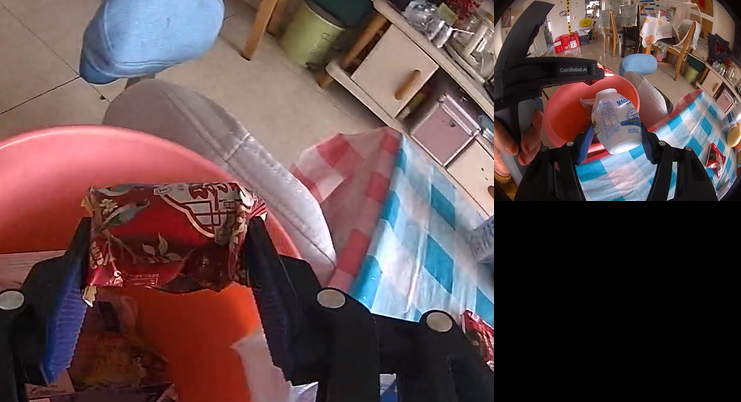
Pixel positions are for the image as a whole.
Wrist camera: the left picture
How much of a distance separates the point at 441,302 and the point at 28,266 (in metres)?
0.378

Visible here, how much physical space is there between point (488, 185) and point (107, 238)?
1.642m

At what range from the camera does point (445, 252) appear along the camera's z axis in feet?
1.339

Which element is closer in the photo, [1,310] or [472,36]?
[1,310]

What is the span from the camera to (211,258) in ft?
0.356

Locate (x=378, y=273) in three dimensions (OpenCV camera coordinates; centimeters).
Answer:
(11.8, 6.7, 31.8)

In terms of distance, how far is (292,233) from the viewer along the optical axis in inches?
11.89

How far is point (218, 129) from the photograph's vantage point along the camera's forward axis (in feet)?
0.993

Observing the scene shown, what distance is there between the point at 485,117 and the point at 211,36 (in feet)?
4.340

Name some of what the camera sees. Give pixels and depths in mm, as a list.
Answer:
- red snack wrapper (168,236): 105 mm
- TV cabinet (448,95): 1239 mm

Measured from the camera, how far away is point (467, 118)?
1256mm

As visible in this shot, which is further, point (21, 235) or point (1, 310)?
point (21, 235)

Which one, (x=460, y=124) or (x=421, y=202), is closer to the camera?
(x=421, y=202)

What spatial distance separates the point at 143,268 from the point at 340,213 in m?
0.330

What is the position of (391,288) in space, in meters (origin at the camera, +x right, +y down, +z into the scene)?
(0.133, 0.083, 0.321)

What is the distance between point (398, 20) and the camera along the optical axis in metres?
1.183

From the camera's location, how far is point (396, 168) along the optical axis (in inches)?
17.47

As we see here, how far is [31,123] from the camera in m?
0.747
